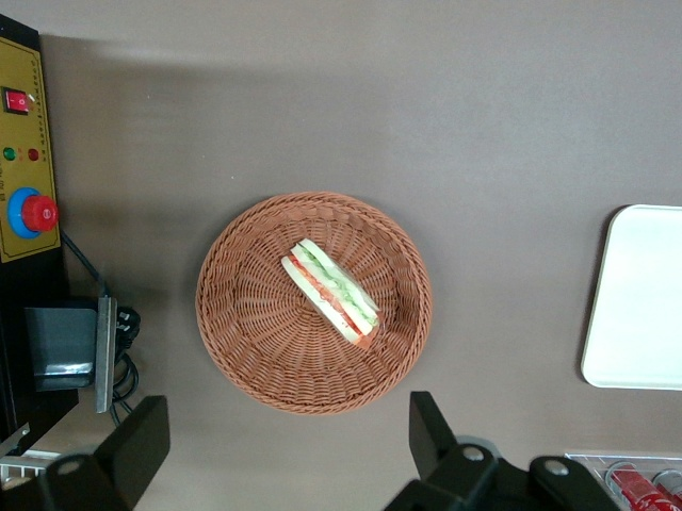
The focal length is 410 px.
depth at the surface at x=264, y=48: 49.6 centimeters.
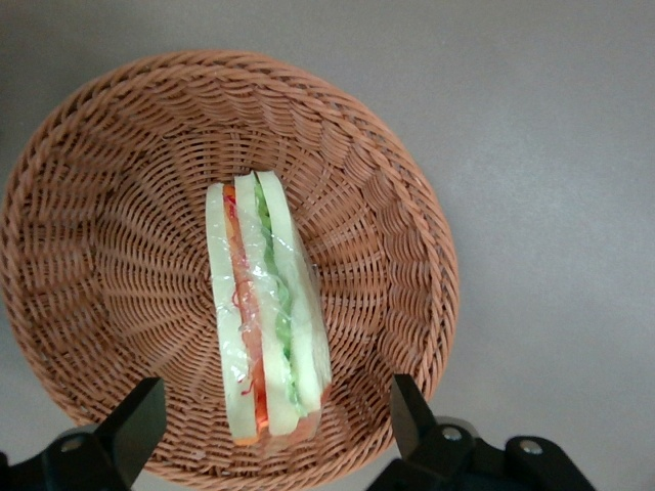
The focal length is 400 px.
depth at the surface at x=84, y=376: 28.6 centimeters.
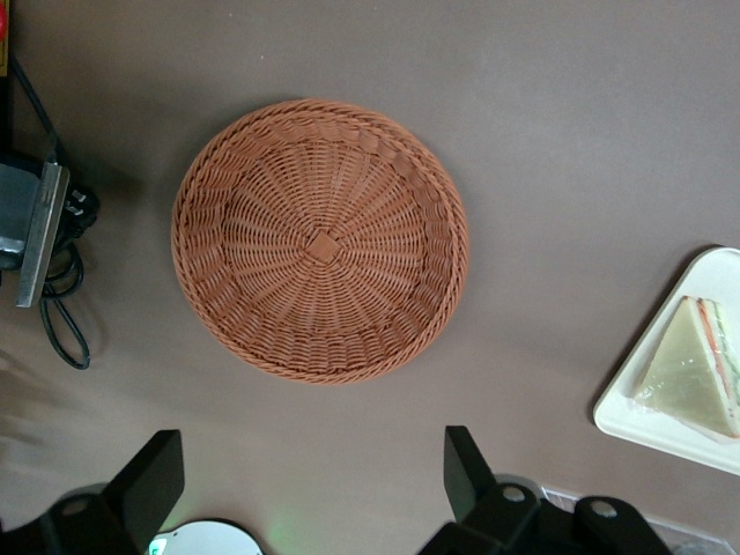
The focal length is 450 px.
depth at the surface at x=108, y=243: 49.9 centimeters.
